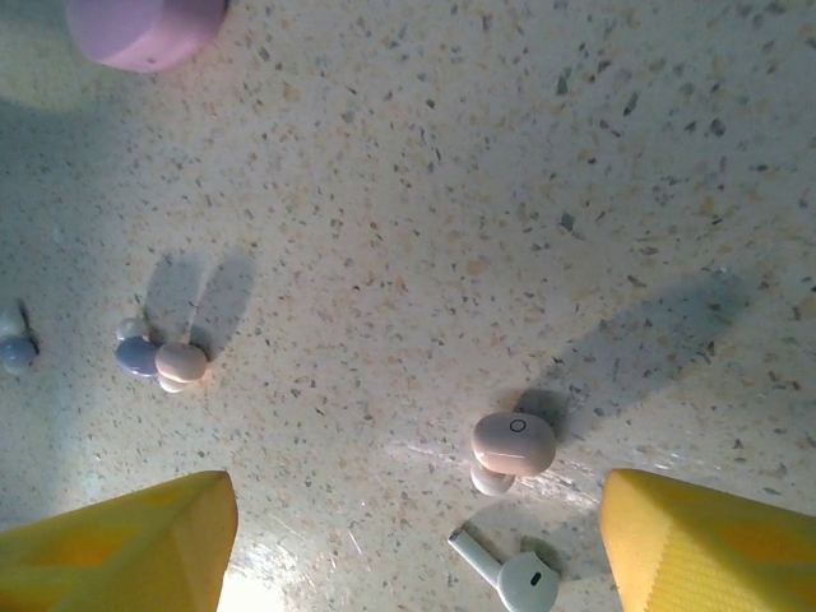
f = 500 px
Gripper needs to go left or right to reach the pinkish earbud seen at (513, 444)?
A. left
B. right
B. right
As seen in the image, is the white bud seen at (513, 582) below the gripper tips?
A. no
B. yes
B. yes
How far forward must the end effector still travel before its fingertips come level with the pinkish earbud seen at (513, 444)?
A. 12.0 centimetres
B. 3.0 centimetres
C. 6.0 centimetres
B. 3.0 centimetres
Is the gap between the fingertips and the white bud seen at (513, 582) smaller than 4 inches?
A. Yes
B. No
A. Yes
